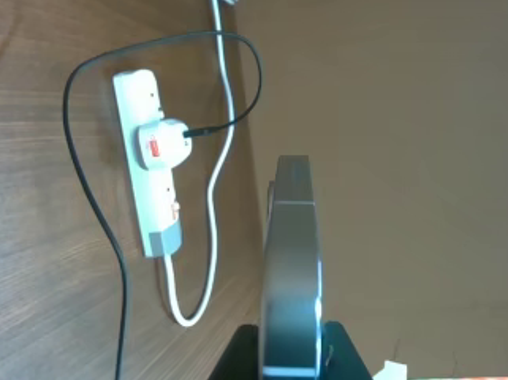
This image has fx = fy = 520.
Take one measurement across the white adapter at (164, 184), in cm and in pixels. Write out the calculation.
Physical size ≈ 20.3 cm
Opposite edges: (144, 70), (176, 251)
Size in pixels = √((176 − 144)² + (251 − 70)²) = 184 px
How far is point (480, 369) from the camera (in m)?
0.931
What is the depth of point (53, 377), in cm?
40.8
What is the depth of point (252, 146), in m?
0.955
